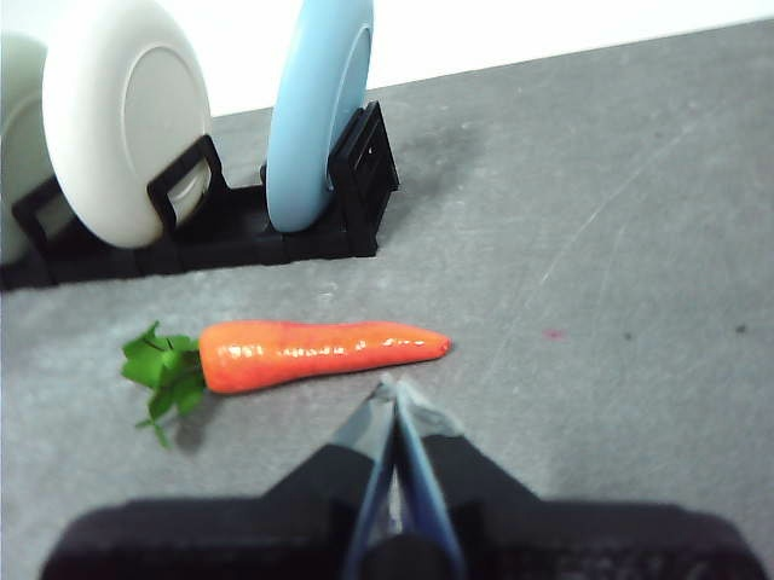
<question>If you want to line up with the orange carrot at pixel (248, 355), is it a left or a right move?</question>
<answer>I'd say left.</answer>
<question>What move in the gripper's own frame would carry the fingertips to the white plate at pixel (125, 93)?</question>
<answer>Move 18.7 cm to the left, 6.1 cm up and 28.8 cm forward.</answer>
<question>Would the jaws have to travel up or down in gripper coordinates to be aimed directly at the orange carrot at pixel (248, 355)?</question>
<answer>Move the gripper down.</answer>
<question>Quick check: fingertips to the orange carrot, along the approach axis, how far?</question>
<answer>15.3 cm or so.</answer>
